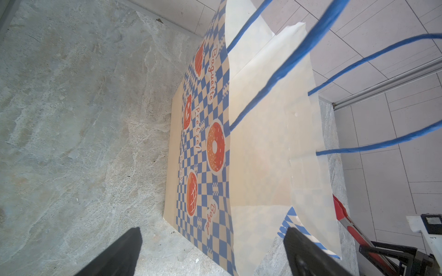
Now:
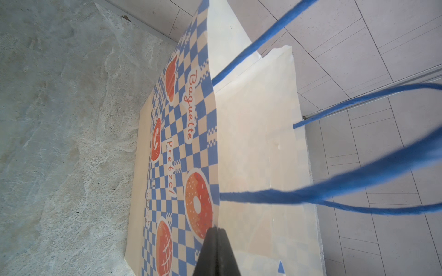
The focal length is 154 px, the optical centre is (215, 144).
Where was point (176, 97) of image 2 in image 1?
[203, 71]
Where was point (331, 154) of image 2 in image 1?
[365, 142]
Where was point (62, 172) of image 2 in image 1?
[117, 145]
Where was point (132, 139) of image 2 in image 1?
[167, 122]
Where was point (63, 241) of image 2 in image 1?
[120, 197]
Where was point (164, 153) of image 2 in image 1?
[193, 119]
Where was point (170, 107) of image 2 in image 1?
[198, 81]
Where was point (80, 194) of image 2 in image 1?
[130, 163]
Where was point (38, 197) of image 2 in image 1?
[103, 162]
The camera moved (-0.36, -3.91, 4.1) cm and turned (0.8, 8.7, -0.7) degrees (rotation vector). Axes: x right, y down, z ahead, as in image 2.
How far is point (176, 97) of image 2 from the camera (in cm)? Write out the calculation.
Match in image 1: (203, 71)
Lens distortion: small, but non-square pixels can throw off triangulation
Estimated depth ~ 15.2 cm
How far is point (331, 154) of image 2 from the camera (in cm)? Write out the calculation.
Match in image 1: (365, 142)
Lens distortion: small
Without the rotation = (365, 142) rotated by (-0.8, -8.7, 0.7) degrees = (325, 146)
Parallax in y = 146 - 154 = -8 px, too small to triangulate
Estimated depth ~ 79.4 cm
